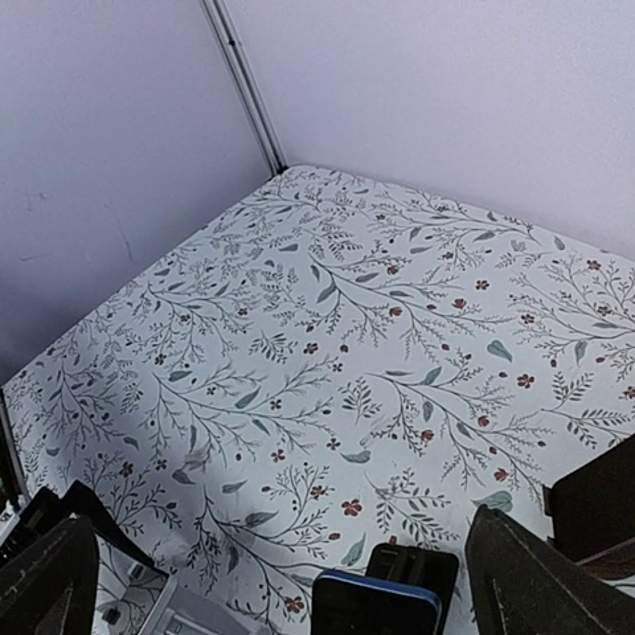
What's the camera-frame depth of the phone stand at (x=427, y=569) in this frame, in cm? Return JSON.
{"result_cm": 27.3}
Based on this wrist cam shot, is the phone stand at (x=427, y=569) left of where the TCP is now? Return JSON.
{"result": false}
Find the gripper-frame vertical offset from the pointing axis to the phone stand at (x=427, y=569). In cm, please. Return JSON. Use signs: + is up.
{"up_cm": -19.2}
